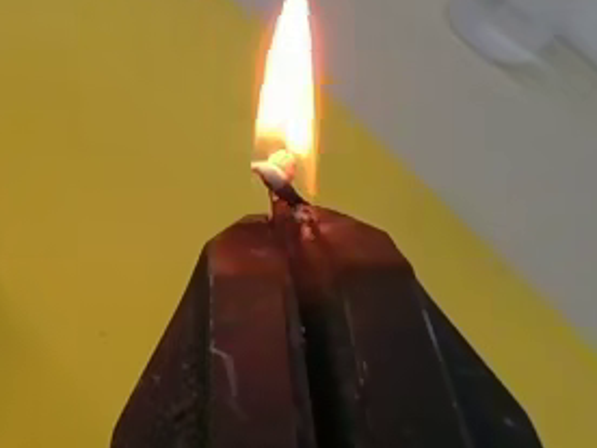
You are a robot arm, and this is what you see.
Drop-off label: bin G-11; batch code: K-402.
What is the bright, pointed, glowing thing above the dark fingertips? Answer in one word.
Flame
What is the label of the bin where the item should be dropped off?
Bin G-11
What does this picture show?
Dark gripper fingers hold a small burning stick, like a match, above a yellow and grey surface.
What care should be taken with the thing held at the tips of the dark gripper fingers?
Keep it away from anything flammable
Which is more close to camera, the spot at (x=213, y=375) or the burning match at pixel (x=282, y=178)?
It's the spot at (x=213, y=375).
